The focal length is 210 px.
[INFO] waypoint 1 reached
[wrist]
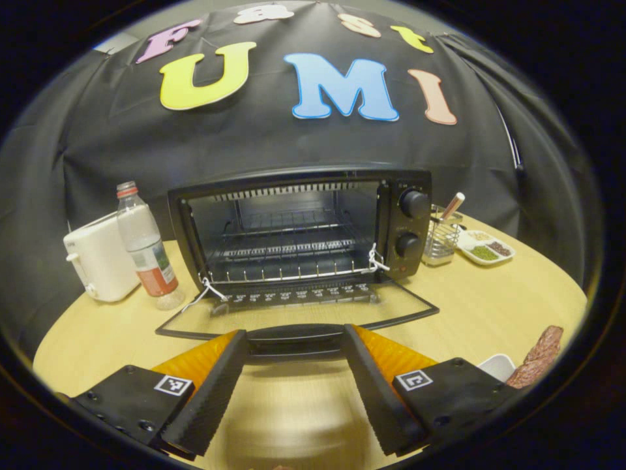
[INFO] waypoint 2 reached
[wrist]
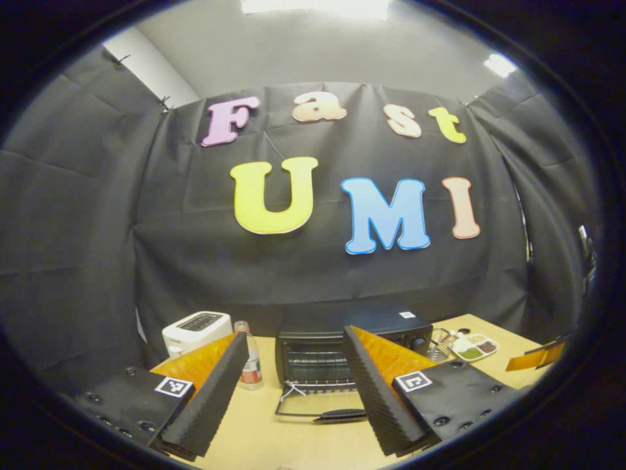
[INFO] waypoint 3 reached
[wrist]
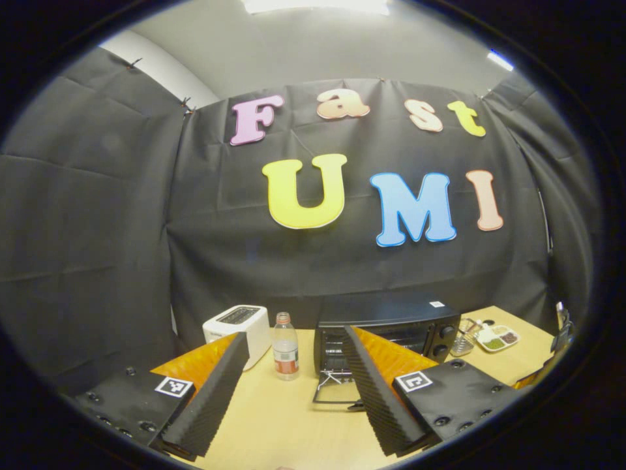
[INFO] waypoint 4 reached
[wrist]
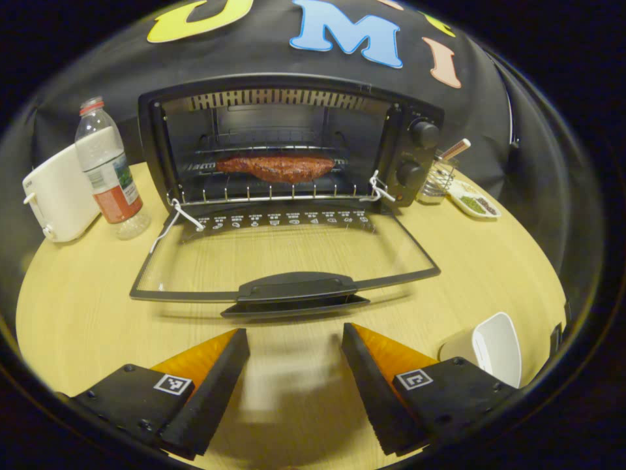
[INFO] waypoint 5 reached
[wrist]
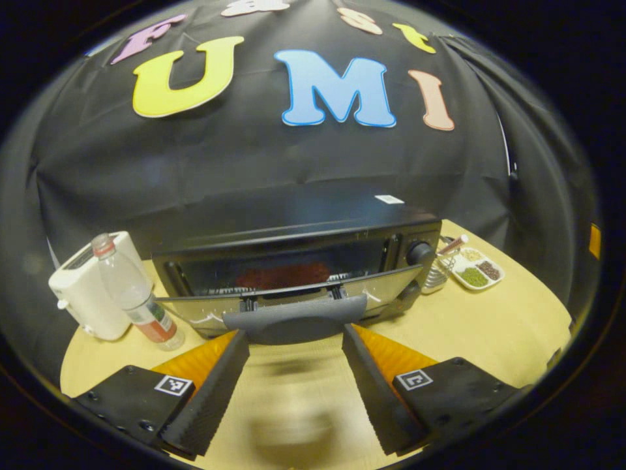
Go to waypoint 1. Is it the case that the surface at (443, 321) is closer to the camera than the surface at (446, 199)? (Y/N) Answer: Y
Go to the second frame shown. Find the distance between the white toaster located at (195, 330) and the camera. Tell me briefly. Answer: Roughly 43.5 cm.
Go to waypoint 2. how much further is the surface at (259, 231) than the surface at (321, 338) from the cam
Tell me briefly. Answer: Depth difference is 36.4 cm.
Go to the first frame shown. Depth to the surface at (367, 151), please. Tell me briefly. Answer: Maybe 57.5 cm.
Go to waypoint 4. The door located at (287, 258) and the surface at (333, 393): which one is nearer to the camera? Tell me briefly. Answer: Should be the surface at (333, 393).
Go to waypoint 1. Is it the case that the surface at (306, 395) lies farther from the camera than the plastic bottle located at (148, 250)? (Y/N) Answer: N
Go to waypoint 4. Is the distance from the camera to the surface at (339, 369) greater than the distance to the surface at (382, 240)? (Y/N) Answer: N
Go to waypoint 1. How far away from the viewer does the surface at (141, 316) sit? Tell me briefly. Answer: Around 24.3 cm.
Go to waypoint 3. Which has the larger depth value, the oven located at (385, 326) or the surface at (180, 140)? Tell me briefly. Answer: It would be the surface at (180, 140).
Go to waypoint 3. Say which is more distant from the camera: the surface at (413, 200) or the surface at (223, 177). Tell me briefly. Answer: I think the surface at (223, 177).
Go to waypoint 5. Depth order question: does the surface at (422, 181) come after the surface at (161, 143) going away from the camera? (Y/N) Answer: Y
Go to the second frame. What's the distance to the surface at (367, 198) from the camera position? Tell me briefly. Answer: That's 79.0 cm.
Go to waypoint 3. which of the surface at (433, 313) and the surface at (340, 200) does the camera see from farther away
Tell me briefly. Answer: The more distant is the surface at (340, 200).
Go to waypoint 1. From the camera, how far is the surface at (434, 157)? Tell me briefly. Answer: I'd say 61.0 cm.
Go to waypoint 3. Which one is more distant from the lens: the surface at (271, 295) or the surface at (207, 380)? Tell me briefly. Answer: Probably the surface at (271, 295).
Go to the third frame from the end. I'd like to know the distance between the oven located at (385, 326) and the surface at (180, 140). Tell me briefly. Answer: Around 139.9 cm.
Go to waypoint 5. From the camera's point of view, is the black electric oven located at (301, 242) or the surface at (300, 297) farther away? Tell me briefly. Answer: The black electric oven located at (301, 242) lies farther out.
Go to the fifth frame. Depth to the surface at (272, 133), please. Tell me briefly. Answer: 46.3 cm, roughly.
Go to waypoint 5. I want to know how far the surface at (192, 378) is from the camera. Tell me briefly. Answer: That's 6.5 cm.
